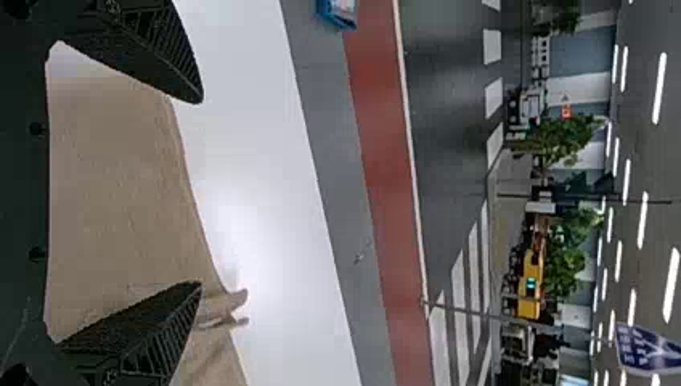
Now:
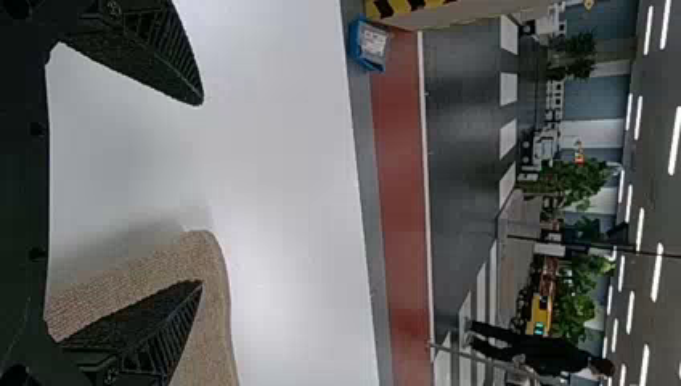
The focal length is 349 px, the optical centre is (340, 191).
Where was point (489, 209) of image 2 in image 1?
[477, 170]
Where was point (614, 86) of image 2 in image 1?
[600, 38]
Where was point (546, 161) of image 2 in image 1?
[534, 119]
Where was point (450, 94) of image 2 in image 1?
[431, 53]
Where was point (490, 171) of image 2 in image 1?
[477, 131]
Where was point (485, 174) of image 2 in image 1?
[472, 134]
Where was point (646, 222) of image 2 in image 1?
[632, 173]
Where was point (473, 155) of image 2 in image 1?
[457, 115]
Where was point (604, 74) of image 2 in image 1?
[591, 27]
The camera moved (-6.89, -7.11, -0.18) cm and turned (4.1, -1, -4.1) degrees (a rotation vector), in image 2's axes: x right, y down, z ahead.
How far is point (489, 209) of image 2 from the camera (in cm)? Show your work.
Same point in image 1: (477, 170)
Lens distortion: small
With the camera's turn undone = (477, 170) rotated by (-4.1, 1, 4.1) degrees = (484, 205)
Disparity in x = 484 - 489 = -5 px, too small to triangulate
Depth by eye: about 542.5 cm
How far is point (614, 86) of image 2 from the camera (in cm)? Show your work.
Same point in image 1: (600, 38)
Lens distortion: small
With the camera's turn undone = (600, 38) rotated by (-4.1, 1, 4.1) degrees = (612, 84)
Disparity in x = 612 - 614 = -2 px, too small to triangulate
Depth by eye: about 1063.2 cm
